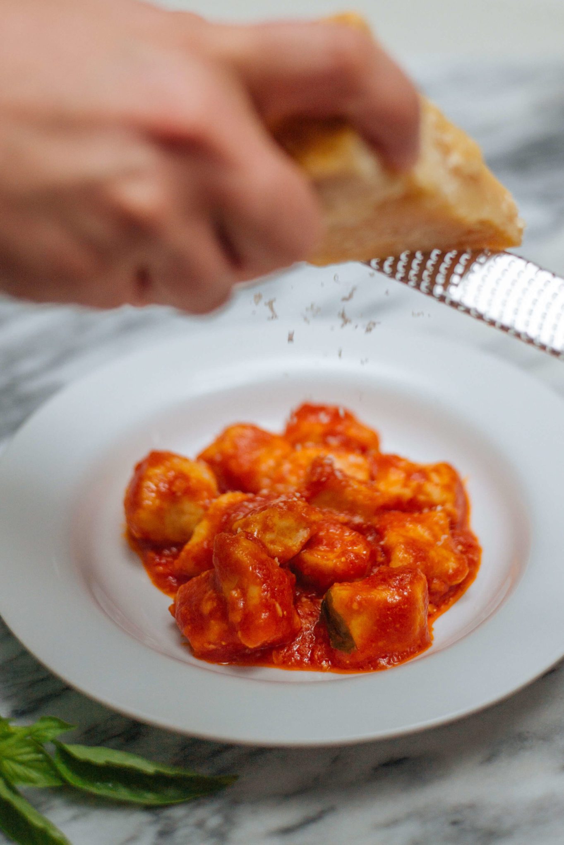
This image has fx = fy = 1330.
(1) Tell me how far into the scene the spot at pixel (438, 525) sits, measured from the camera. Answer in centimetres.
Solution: 56.2
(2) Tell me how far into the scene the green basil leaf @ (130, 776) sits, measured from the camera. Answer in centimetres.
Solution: 47.1
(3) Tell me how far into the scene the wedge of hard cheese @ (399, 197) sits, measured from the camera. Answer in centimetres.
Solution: 46.6
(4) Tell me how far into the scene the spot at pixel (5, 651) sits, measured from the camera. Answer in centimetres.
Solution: 53.7
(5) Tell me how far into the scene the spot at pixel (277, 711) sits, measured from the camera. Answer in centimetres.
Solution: 46.4
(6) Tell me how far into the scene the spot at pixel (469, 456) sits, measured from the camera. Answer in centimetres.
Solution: 62.1
